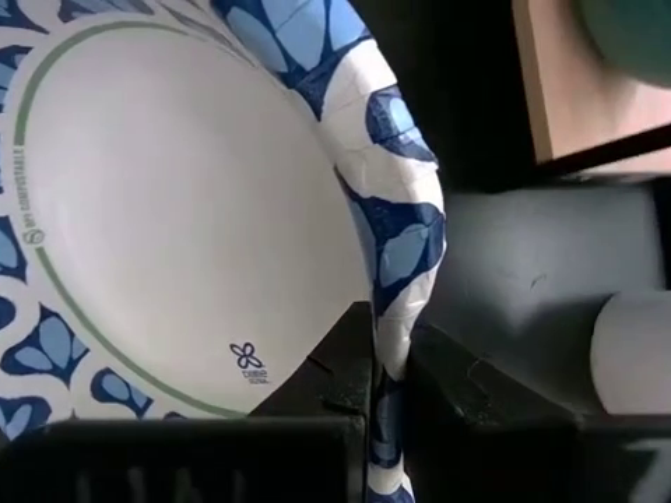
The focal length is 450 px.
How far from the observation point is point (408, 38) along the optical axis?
270 millimetres

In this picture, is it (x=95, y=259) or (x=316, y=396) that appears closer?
(x=316, y=396)

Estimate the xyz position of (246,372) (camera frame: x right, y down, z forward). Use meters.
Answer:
(-0.026, 0.035, 0.134)

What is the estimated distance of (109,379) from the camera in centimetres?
13.9

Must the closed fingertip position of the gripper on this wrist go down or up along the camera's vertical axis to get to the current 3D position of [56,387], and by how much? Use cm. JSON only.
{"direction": "down", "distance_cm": 2.2}

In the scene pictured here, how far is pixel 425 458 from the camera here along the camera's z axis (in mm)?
77

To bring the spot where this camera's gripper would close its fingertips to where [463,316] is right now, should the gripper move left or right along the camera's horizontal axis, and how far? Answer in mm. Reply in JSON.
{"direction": "right", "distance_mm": 63}

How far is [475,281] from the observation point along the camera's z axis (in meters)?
0.278

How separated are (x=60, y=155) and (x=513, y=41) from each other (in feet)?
0.976

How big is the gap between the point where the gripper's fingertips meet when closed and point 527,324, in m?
0.220

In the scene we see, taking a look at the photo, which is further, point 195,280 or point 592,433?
point 195,280

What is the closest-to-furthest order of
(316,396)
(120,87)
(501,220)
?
(316,396) → (120,87) → (501,220)

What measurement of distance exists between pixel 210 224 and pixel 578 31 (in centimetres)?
26.1

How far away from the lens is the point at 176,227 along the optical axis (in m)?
0.131

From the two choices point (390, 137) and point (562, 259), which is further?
point (562, 259)

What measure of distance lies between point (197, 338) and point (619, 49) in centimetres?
26.3

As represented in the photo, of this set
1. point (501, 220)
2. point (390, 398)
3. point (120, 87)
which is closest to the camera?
point (390, 398)

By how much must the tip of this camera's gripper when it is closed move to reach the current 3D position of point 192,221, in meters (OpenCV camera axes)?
(-0.053, -0.027, 0.021)

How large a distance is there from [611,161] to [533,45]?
0.083 metres

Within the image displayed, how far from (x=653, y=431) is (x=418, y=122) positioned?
25.0 centimetres

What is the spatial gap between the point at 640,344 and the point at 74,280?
12.38 inches

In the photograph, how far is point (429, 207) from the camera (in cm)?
7.8

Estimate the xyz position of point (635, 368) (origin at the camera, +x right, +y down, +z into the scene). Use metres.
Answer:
(0.191, 0.074, 0.284)

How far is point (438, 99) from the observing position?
27.7cm

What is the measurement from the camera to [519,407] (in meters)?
0.061

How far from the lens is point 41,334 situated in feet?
0.450

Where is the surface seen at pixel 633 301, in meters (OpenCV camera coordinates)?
(0.212, 0.035, 0.317)
